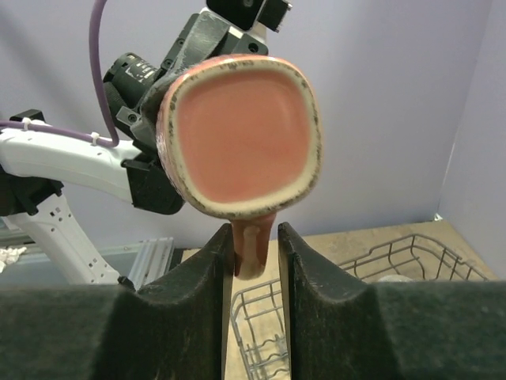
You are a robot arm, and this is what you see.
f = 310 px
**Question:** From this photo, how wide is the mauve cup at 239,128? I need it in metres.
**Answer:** 0.044

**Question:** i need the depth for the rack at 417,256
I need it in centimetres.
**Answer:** 71.8

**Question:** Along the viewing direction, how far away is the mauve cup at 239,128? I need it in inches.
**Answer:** 3.3

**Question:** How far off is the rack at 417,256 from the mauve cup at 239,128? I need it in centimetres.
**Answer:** 75.5

